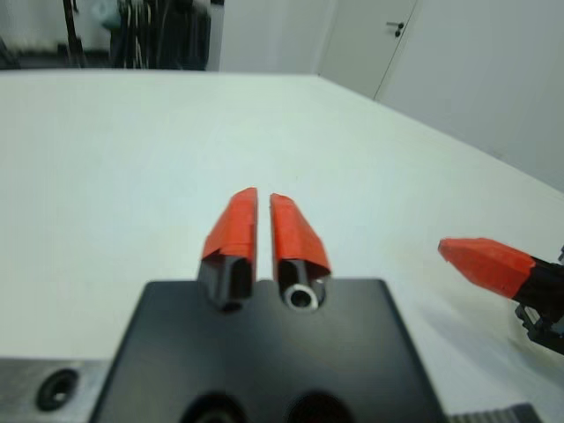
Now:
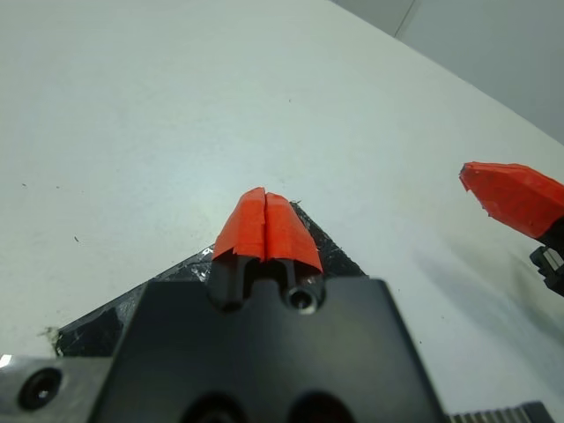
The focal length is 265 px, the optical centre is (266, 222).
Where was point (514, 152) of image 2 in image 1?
[500, 203]
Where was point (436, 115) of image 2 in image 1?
[422, 181]
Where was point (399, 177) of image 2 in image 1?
[396, 244]
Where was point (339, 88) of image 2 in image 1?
[336, 173]
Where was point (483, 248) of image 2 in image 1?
[478, 299]
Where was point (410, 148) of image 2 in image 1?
[402, 216]
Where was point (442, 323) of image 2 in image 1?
[449, 371]
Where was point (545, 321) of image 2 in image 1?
[543, 360]
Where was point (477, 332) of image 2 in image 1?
[480, 376]
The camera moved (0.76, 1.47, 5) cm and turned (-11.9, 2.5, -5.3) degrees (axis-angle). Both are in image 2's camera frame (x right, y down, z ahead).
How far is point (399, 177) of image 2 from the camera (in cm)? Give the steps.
In image 1: (396, 244)
Lens distortion: small
Without the rotation = (396, 244) rotated by (11.9, -2.5, 5.3) degrees = (382, 200)
Disparity in y = 200 - 177 = 23 px
Pixels from centre = 200 - 222 = -22 px
Depth = (focal length * move down - pixels from centre * move ahead) / disparity = (265 * 1.47 - (-22) * 5) / 23 = (389.55 - (-110)) / 23 = 499.55 / 23 = 21.7 cm
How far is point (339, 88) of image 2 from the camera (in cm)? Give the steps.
In image 1: (336, 173)
Lens distortion: small
Without the rotation = (336, 173) rotated by (11.9, -2.5, 5.3) degrees = (335, 121)
Disparity in y = 121 - 88 = 33 px
Pixels from centre = 121 - 222 = -101 px
Depth = (focal length * move down - pixels from centre * move ahead) / disparity = (265 * 1.47 - (-101) * 5) / 33 = (389.55 - (-505)) / 33 = 894.55 / 33 = 27.1 cm
